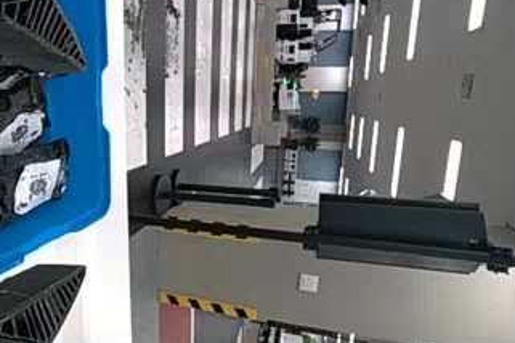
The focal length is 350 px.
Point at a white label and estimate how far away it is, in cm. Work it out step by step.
Pixel: (37, 180)
Edge pixels: (26, 212), (44, 162)
Size in pixels = √((44 - 26)² + (212 - 162)²) = 53 px
Actual size ≈ 5.9 cm
Distance = focal length · actual size / size in pixels = 350 · 5.9 / 53 = 39.0 cm
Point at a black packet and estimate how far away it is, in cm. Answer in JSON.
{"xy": [10, 127], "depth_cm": 35.0}
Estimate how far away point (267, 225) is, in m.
2.64
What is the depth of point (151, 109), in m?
2.49
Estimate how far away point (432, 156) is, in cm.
450.9
